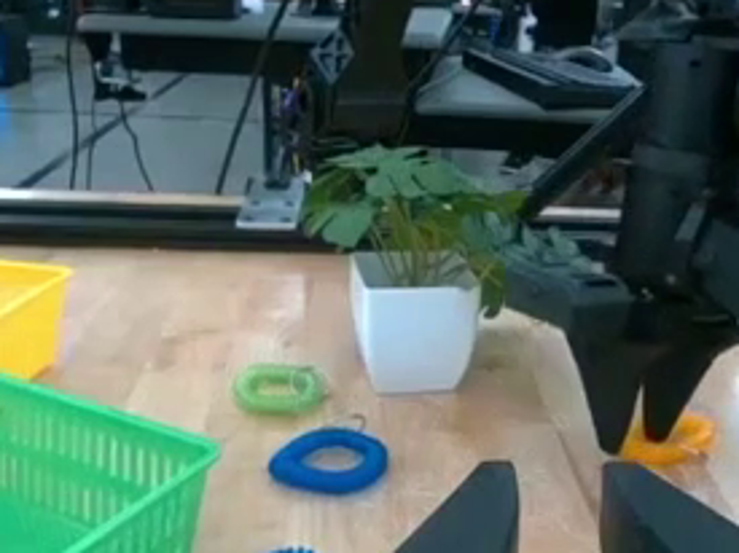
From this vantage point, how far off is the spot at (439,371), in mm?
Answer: Approximately 505mm.
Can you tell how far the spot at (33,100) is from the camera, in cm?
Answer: Approximately 560.1cm.
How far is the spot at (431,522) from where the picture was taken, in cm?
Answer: Approximately 8.6cm.
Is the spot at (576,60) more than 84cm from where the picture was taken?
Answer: Yep.
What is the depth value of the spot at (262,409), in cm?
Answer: Approximately 48.5cm.
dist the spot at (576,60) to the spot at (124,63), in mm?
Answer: Approximately 685mm.
